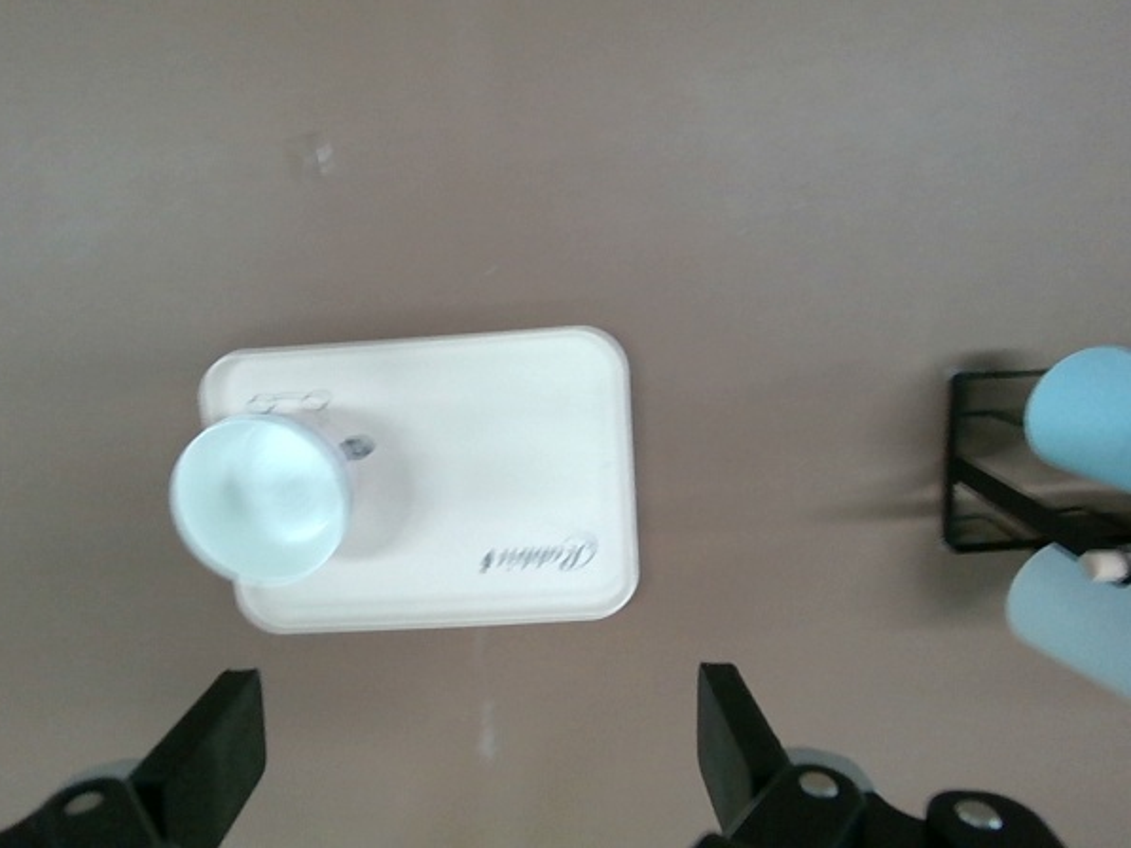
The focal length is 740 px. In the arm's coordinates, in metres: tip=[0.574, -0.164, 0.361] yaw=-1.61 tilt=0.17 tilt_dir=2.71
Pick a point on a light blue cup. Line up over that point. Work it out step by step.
Light blue cup: at (1078, 411)
Spot straight below the gripper: (550, 363)
Error right in the image ≈ 0.299 m
Error up in the image ≈ -0.008 m
Image right, in the arm's axes = (cos(yaw), sin(yaw)) = (cos(-1.61), sin(-1.61)) = (-0.039, -0.999)
Image up, in the arm's axes = (-sin(yaw), cos(yaw)) = (0.999, -0.039)
Move = error right × image right + error up × image up = 0.299 × (-0.039, -0.999) + (-0.008) × (0.999, -0.039) = (-0.020, -0.298) m
New position = tip + move = (0.574, -0.164) + (-0.020, -0.298) = (0.554, -0.462) m
Distance to move = √((-0.020)² + (-0.298)²) = 0.299 m
Lined up already (within 0.02 m)? 0.299 ≥ 0.02, so no
